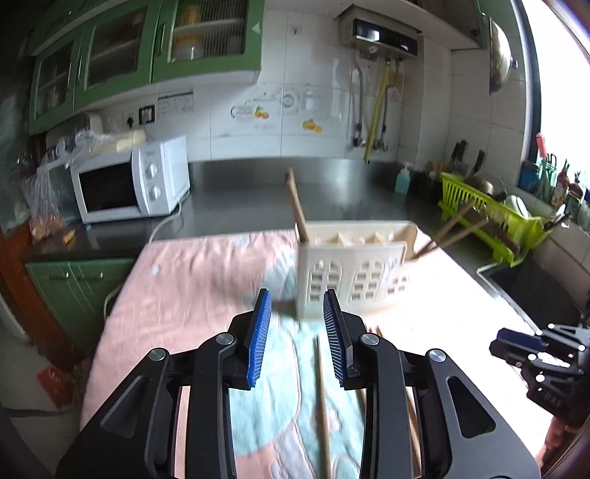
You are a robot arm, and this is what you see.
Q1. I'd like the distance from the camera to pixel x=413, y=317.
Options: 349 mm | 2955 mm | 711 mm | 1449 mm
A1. 349 mm

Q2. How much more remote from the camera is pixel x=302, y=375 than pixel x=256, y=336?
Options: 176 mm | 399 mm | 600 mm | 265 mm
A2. 176 mm

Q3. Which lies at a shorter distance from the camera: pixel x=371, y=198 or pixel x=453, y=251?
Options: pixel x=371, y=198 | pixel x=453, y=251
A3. pixel x=453, y=251

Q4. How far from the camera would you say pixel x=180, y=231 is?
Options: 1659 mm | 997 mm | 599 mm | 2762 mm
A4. 599 mm

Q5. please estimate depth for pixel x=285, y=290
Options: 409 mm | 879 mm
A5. 409 mm

